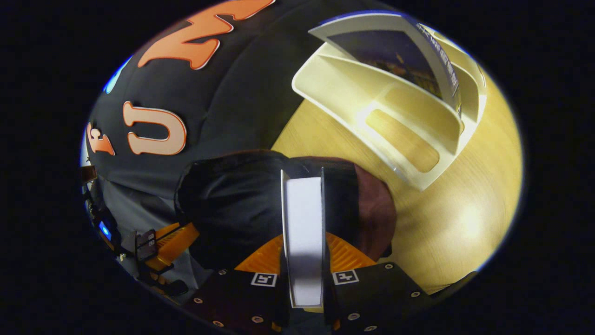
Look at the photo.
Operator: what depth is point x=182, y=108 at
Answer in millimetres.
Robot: 310 mm
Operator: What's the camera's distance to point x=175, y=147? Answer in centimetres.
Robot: 40.2 cm
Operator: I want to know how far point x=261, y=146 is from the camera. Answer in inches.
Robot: 24.5 in
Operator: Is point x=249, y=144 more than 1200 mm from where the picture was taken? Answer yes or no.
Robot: no
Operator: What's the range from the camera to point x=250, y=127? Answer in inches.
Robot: 20.3 in
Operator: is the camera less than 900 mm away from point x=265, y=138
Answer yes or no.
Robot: yes
